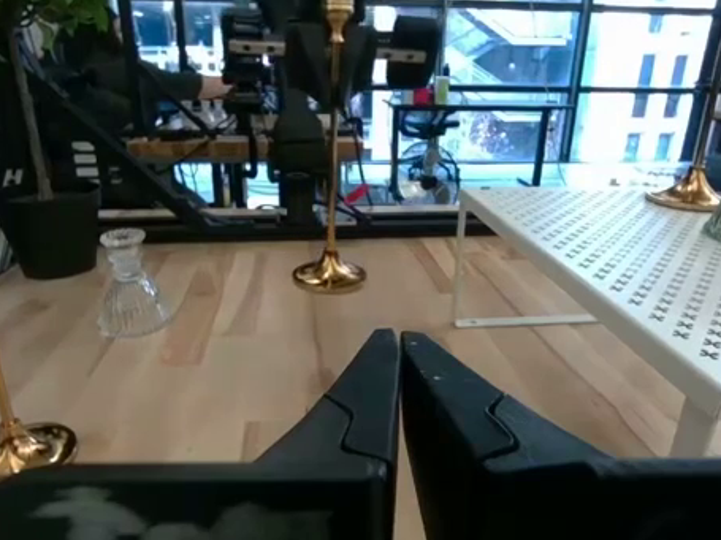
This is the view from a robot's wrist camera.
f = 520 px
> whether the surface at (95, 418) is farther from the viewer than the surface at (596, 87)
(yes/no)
no
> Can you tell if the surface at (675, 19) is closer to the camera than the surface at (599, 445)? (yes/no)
no
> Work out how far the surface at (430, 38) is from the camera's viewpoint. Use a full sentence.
As far as I can tell, the surface at (430, 38) is 1.5 feet from the camera.
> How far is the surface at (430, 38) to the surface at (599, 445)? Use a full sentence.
The distance of the surface at (430, 38) from the surface at (599, 445) is about 1.2 feet.
